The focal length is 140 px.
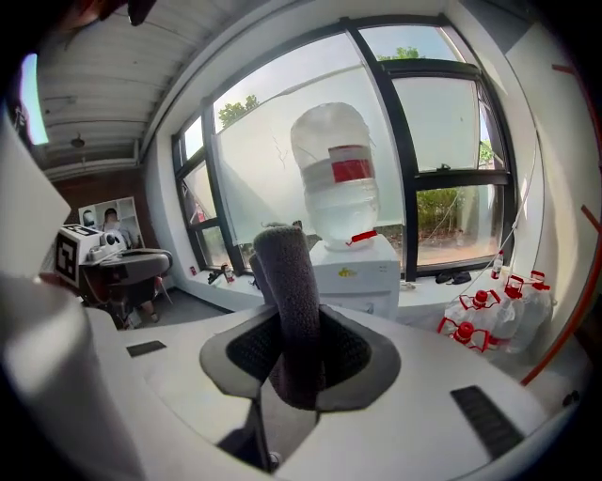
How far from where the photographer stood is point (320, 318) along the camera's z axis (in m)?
0.091

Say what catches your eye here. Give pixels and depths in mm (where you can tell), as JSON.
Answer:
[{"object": "water dispenser", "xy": [363, 272]}, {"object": "cloth", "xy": [287, 291], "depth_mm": 86}, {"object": "upturned bottle", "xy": [338, 178], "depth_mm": 375}]

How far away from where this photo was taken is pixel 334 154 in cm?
35.7

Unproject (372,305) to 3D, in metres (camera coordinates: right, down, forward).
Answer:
(0.246, 0.236, 0.438)

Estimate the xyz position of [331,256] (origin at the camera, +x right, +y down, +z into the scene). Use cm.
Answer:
(10.0, 6.3, 46.2)

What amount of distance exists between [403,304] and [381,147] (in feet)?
3.316

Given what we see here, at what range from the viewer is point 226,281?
149.6 cm

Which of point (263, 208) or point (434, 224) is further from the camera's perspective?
point (263, 208)

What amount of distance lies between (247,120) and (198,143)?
940 mm

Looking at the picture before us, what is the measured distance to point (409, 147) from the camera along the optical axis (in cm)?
64.6

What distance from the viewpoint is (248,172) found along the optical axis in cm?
124.7

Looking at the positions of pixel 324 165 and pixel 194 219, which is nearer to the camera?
pixel 324 165

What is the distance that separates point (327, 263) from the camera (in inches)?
16.64

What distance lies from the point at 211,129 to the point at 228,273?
1.673 meters

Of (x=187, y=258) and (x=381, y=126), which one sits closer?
(x=381, y=126)

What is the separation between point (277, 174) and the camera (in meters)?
1.141

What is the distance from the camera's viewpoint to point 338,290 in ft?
1.416

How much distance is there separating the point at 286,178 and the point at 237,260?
109.7 centimetres
